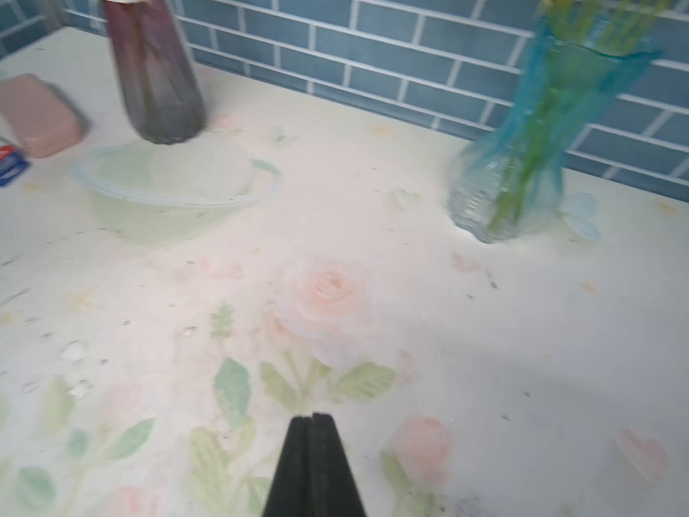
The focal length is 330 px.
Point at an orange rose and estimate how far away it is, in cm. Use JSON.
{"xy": [422, 441], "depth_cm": 26.7}
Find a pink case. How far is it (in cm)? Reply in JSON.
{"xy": [41, 121], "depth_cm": 43.5}
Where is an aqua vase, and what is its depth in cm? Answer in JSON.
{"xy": [507, 178], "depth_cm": 32.9}
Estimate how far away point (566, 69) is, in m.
0.252
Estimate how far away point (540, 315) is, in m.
0.336
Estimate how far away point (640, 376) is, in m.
0.304
